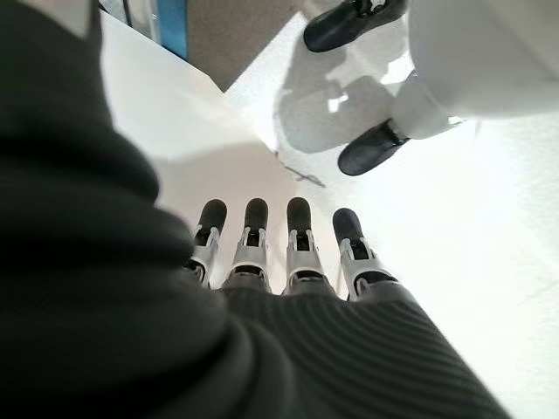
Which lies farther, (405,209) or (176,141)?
(405,209)

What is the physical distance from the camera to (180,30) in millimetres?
368

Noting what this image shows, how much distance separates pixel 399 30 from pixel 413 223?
33.9cm

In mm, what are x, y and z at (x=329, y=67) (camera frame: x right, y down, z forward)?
(140, -270, 491)

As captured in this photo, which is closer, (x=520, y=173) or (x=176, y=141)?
(x=176, y=141)

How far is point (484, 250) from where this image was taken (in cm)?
44.1

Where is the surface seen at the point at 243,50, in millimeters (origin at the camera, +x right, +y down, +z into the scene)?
(-25, -321, 522)

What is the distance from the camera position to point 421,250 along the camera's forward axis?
0.469m

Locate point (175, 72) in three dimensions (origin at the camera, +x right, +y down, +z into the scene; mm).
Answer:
(-110, -188, 357)

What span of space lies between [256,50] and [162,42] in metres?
0.214

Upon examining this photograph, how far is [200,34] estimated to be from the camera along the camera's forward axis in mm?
536

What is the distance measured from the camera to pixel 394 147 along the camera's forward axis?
0.448m

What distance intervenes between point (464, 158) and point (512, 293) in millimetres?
242

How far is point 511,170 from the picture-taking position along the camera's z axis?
427 millimetres

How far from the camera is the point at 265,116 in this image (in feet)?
1.780

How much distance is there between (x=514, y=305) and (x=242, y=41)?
68.7cm

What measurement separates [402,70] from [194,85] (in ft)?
1.180

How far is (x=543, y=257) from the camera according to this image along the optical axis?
16.33 inches

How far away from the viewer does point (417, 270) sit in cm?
47.1

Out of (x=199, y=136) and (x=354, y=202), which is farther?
(x=354, y=202)

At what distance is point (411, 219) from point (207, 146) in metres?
0.401
